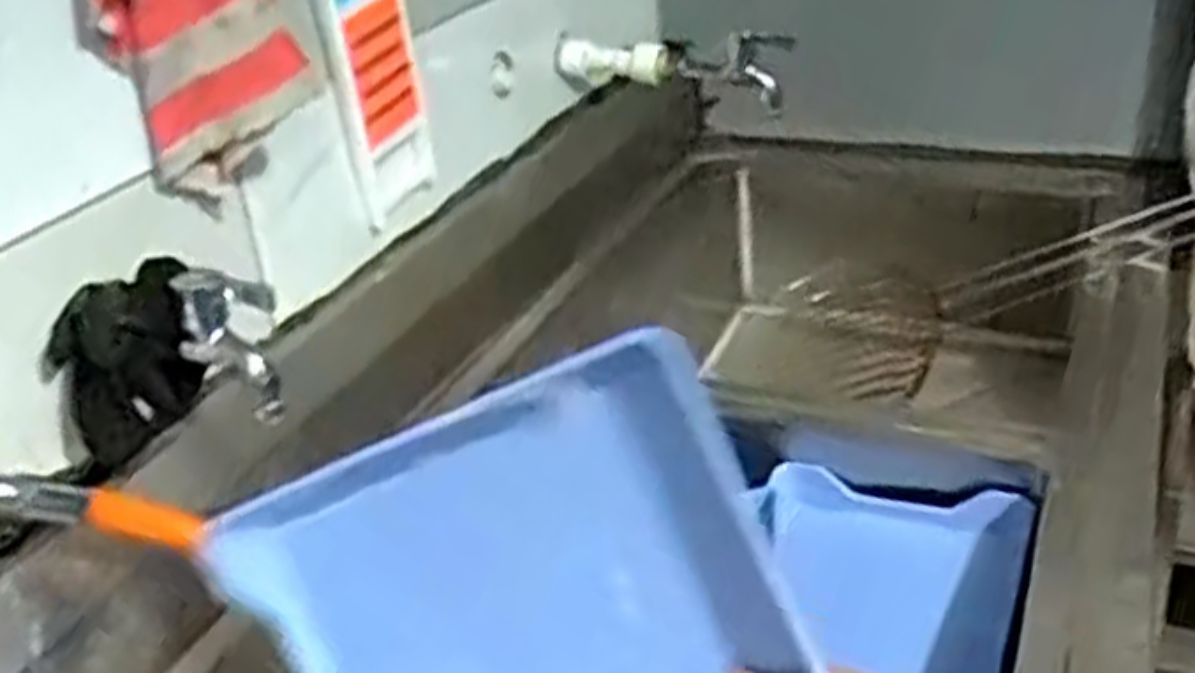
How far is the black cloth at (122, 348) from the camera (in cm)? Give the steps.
Edges: (41, 359), (188, 268)
Physical span ≈ 10.0 cm
Span in the image = sqrt((188 - 41)^2 + (359 - 268)^2) = 173 px
Focal length ≈ 1220 px
Depth = focal length * physical span / span in the image = 1220 * 10.0 / 173 = 70.5 cm
